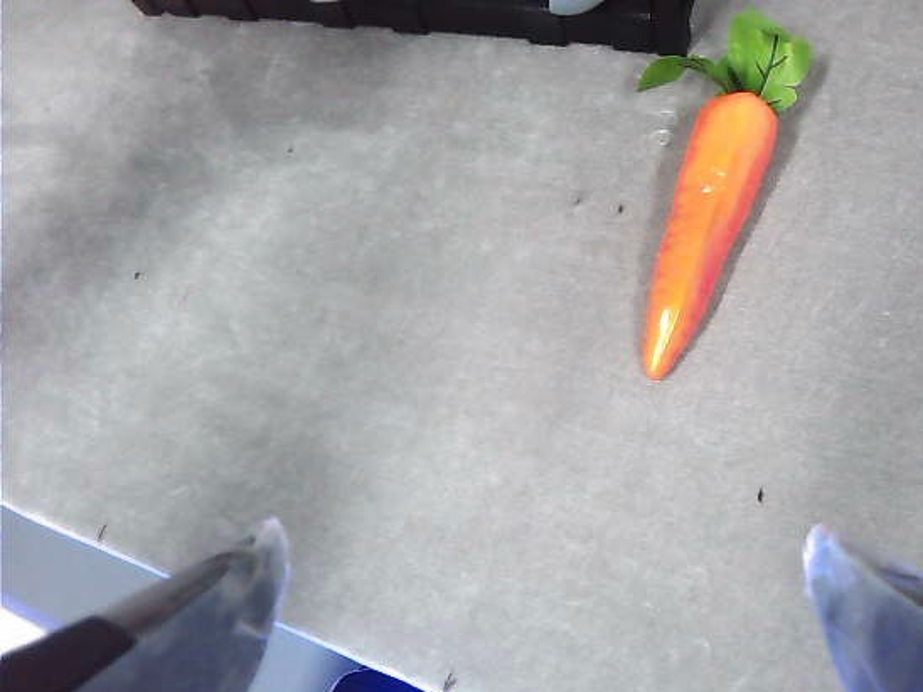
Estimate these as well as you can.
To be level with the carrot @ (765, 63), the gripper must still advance 287 millimetres.
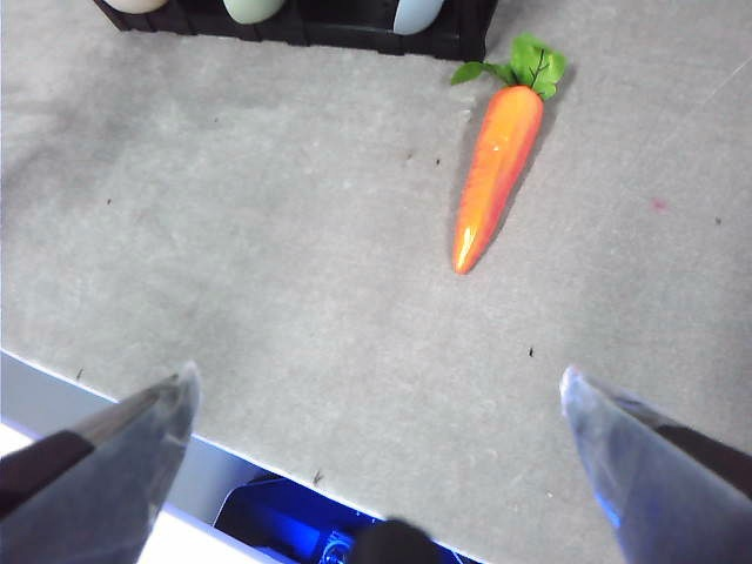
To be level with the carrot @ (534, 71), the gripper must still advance 304 millimetres.
